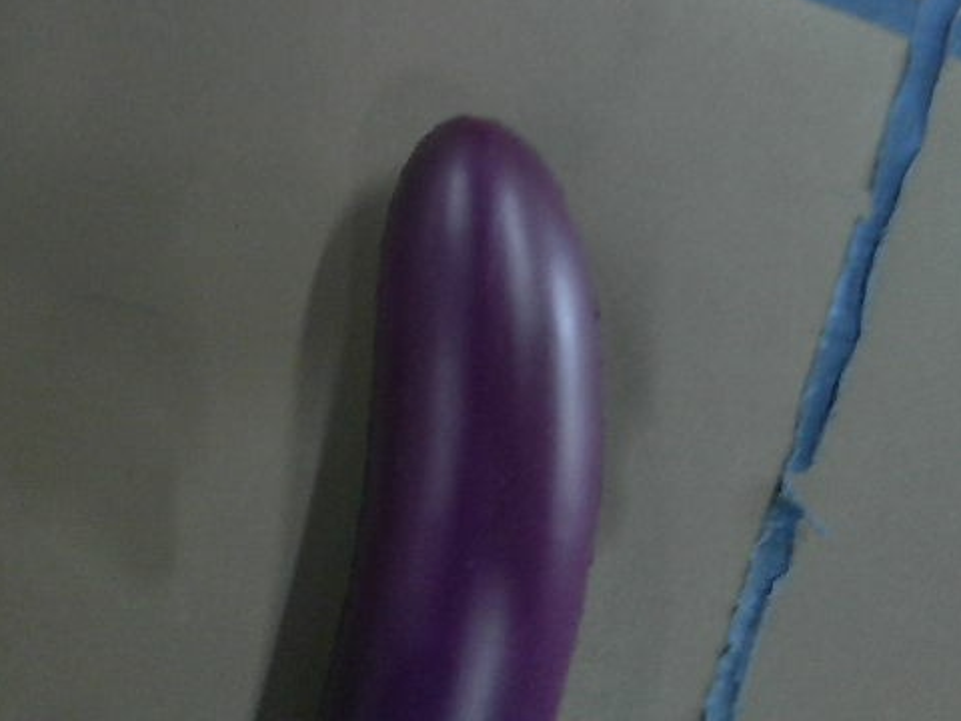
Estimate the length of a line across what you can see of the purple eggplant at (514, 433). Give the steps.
Actual size ≈ 4.3 cm
Endpoints: (373, 416), (601, 444)
Apparent size = √((601 - 373)² + (444 - 416)²) = 230 px
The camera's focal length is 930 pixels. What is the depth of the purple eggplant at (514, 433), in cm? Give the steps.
Distance from the camera = focal length · actual size / apparent size = 930 · 4.3 / 230 = 17.4 cm
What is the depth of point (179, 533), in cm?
18.9
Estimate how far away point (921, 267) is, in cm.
20.9
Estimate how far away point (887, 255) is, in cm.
20.8
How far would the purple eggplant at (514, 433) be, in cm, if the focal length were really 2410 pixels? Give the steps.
Distance from the camera = focal length · actual size / apparent size = 2410 · 4.3 / 230 = 45.1 cm
